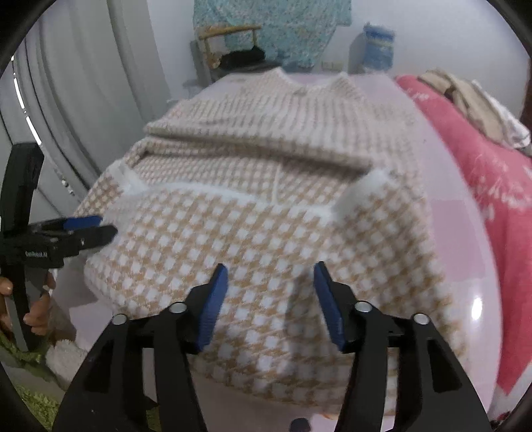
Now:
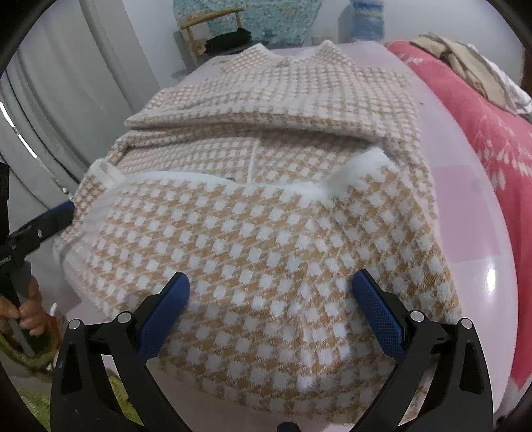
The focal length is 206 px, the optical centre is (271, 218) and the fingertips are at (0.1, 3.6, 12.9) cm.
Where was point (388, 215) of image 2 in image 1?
[390, 227]
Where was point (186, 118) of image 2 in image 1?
[212, 135]
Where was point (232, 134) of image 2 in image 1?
[255, 156]
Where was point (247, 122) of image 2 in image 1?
[271, 147]
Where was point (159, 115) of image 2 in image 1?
[183, 127]
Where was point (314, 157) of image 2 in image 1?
[329, 186]
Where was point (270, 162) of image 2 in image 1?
[291, 187]
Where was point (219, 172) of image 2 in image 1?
[245, 191]
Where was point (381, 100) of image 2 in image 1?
[390, 138]
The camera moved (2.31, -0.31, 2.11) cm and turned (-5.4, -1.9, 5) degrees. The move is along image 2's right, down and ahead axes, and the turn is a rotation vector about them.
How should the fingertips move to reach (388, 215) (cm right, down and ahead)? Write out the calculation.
Match in image 1: (390, 227)
Lens distortion: too large to triangulate
Depth ≈ 10.4 cm
Right of the camera ≈ 6.7 cm
Down from the camera ≈ -0.2 cm
Offset = (right, down, depth) − fingertips = (6.7, -0.2, 10.4) − (0.1, 3.6, 12.9) = (6.6, -3.8, -2.5) cm
Would the fingertips close on that exact spot? no
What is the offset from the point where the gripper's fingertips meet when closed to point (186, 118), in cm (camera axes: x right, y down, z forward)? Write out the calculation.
Match in image 1: (212, 135)
Lens distortion: too large to triangulate
Depth ≈ 19.9 cm
Right of the camera ≈ -9.6 cm
Down from the camera ≈ -11.3 cm
Offset = (right, down, depth) − fingertips = (-9.6, -11.3, 19.9) − (0.1, 3.6, 12.9) = (-9.7, -14.9, 7.0) cm
Would the fingertips close on that exact spot? no
